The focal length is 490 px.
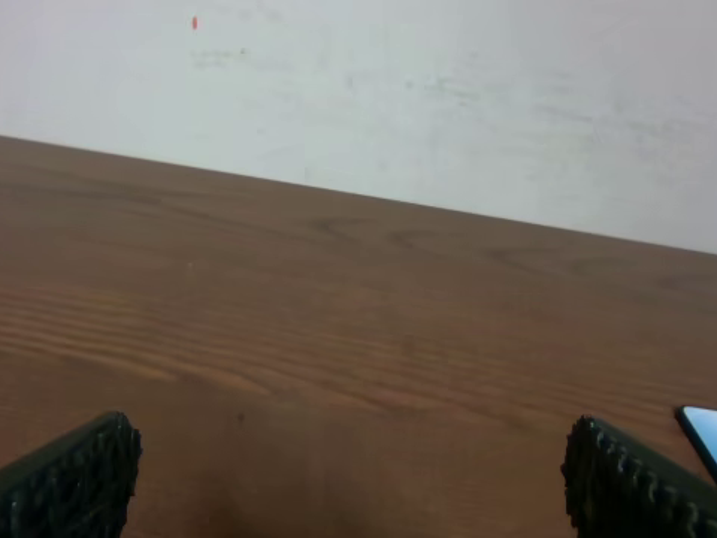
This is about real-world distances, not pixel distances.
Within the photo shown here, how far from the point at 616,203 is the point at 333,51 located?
39.5cm

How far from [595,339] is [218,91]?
46.7 centimetres

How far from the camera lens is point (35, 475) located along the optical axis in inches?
2.63

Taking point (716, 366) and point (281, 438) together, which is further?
point (716, 366)

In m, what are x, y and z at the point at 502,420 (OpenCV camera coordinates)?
(0.097, 0.102, 0.327)

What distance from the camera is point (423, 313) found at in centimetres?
41.8

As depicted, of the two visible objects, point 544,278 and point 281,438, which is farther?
point 544,278

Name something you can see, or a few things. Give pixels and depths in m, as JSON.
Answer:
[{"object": "pale wall", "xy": [396, 90], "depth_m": 0.544}]

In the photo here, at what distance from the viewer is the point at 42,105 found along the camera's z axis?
55.7 cm

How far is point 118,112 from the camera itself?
22.09 inches

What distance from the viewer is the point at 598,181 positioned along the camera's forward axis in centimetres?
59.8

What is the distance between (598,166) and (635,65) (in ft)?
0.381

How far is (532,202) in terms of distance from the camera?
61.3 cm

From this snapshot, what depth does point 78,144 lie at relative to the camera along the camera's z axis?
581 millimetres

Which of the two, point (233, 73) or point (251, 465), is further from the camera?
point (233, 73)

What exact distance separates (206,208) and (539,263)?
14.36 inches

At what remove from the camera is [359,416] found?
1.014 ft

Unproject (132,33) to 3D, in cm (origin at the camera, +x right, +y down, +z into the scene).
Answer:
(-24.3, -25.3, 51.7)
